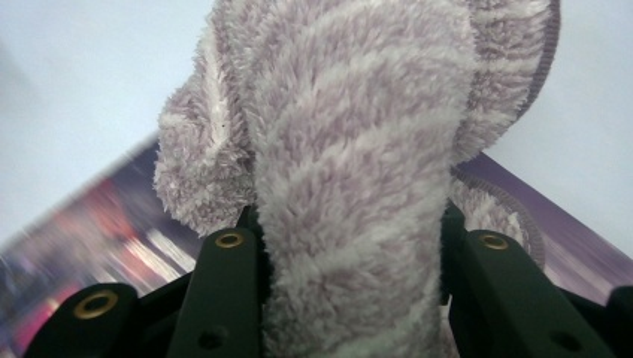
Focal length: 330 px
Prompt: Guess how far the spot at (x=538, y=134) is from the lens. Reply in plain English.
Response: Relative to the camera, the spot at (x=538, y=134) sits at a depth of 13.4 centimetres.

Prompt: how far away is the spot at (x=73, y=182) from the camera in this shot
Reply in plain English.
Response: In camera coordinates, the spot at (x=73, y=182) has a depth of 13.4 centimetres.

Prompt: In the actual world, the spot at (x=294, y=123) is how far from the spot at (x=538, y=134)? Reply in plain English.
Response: From the spot at (x=294, y=123) to the spot at (x=538, y=134) it is 12.0 centimetres.

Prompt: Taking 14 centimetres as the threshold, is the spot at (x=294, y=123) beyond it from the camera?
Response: no

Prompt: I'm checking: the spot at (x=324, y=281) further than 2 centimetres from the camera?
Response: yes

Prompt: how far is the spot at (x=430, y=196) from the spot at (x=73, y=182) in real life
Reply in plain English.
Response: Taking depth into account, the spot at (x=73, y=182) and the spot at (x=430, y=196) are 14.2 centimetres apart.

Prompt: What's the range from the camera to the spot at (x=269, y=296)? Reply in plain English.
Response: The spot at (x=269, y=296) is at a depth of 6.7 centimetres.

